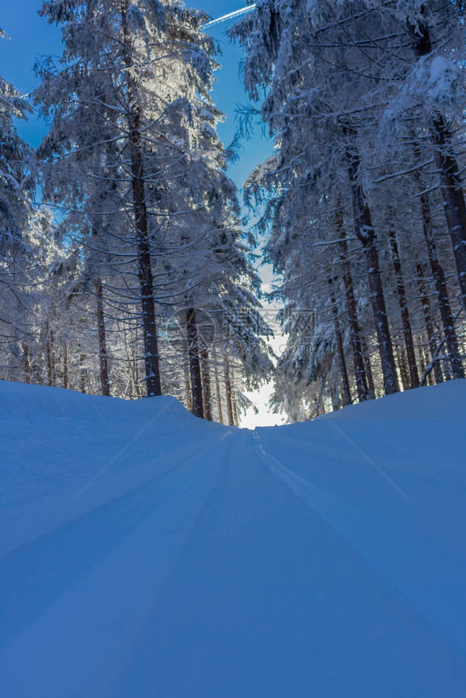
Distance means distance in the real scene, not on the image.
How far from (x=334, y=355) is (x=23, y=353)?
1590 cm

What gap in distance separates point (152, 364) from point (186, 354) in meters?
4.57

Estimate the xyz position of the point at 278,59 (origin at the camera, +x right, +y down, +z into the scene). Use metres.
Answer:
(0.90, -5.73, 7.84)

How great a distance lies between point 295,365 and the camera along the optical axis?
69.8 feet

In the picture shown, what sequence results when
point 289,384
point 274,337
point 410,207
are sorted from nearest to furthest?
point 410,207, point 274,337, point 289,384

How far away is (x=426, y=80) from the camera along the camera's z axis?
488 cm

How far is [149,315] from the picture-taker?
9770 millimetres

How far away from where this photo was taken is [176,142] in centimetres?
1109

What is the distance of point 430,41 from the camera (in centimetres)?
655

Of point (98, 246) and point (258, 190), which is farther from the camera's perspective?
point (258, 190)

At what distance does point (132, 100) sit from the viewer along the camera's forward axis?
402 inches

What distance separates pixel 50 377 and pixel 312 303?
18.3 metres

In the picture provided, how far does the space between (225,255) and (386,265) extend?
5847mm

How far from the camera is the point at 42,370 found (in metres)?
28.9

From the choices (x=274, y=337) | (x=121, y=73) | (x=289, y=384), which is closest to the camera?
(x=121, y=73)

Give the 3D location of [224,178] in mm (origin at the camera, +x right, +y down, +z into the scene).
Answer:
(-257, -5650, 13336)

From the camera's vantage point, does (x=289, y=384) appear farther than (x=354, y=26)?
Yes

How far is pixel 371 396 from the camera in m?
13.7

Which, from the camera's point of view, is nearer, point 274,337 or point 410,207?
point 410,207

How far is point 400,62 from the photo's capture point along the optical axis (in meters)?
6.81

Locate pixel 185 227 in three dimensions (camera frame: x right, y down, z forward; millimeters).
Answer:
(-1350, -3467, 11583)

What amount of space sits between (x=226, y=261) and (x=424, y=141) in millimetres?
9687

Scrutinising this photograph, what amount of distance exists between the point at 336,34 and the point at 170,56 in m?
4.99
